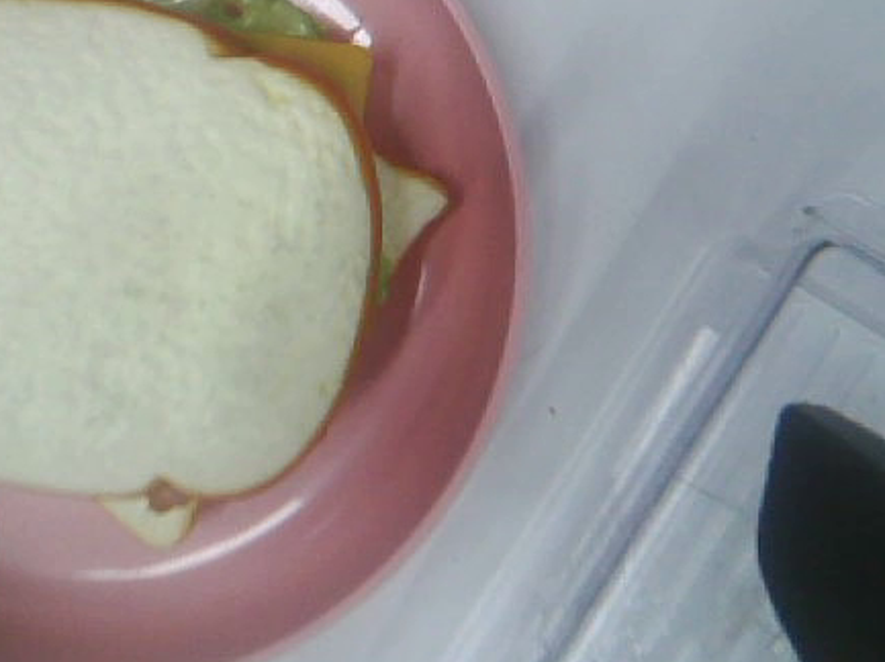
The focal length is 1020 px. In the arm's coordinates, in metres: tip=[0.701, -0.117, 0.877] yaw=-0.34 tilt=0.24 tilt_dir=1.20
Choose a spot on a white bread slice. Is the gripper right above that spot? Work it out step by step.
White bread slice: pixel (82, 233)
Where the gripper would land: (352, 315)
Gap right in the picture ≈ -0.055 m
Gap up in the picture ≈ 0.018 m
Picture right, in the arm's axes = (cos(yaw), sin(yaw)) = (cos(-0.34), sin(-0.34)) = (0.943, -0.333)
Picture up, in the arm's axes = (-sin(yaw), cos(yaw)) = (0.333, 0.943)
Move = gap right × picture right + gap up × picture up = -0.055 × (0.943, -0.333) + 0.018 × (0.333, 0.943) = (-0.046, 0.035) m
Target = tip + move = (0.701, -0.117) + (-0.046, 0.035) = (0.655, -0.082) m
Length of the move = √((-0.046)² + 0.035²) = 0.058 m
Lined up (within 0.02 m)? 0.058 ≥ 0.02, so no
